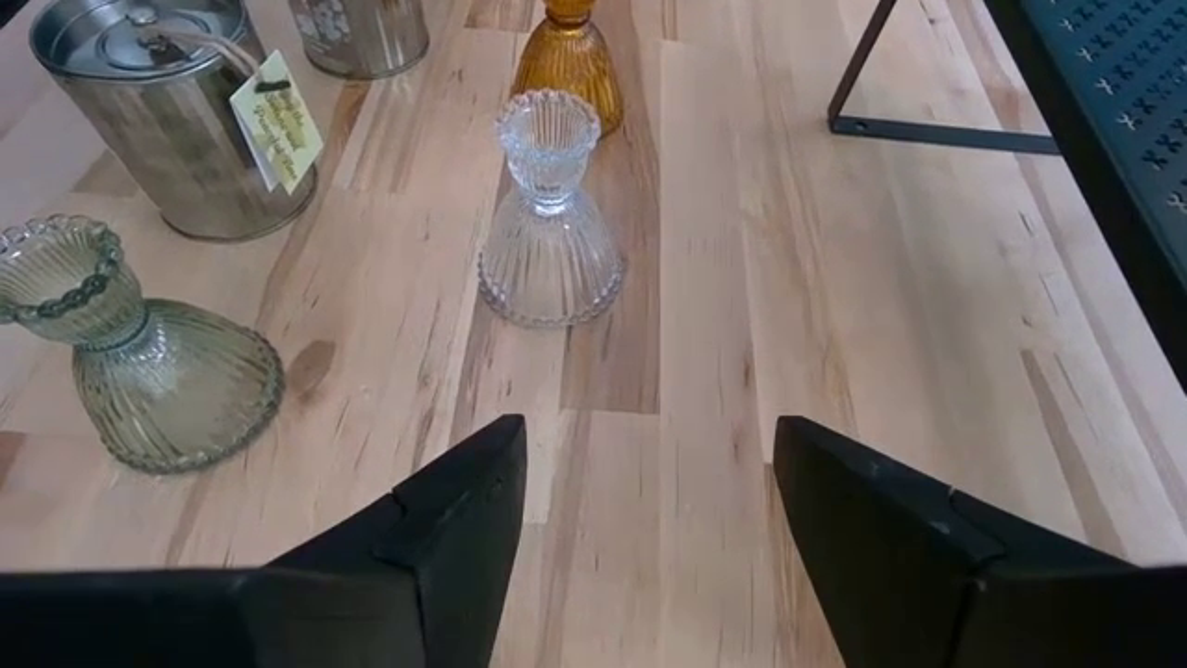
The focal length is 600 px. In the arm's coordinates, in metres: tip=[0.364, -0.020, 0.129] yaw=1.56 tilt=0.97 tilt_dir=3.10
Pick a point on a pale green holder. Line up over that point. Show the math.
Pale green holder: pixel (158, 353)
Where the gripper would land: (609, 600)
Offset right in the picture: about -0.165 m
Offset up in the picture: about 0.067 m
Picture right, in the arm's axes = (cos(yaw), sin(yaw)) = (cos(1.56), sin(1.56)) = (0.011, 1.000)
Picture up, in the arm's axes = (-sin(yaw), cos(yaw)) = (-1.000, 0.011)
Move = offset right * picture right + offset up * picture up = -0.165 * (0.011, 1.000) + 0.067 * (-1.000, 0.011) = (-0.069, -0.164) m
Goal = tip + move = (0.364, -0.020) + (-0.069, -0.164) = (0.295, -0.184) m
Distance to move = sqrt((-0.069)^2 + (-0.164)^2) = 0.178 m
Lined up to begin with (within 0.02 m)? 0.178 >= 0.02, so no
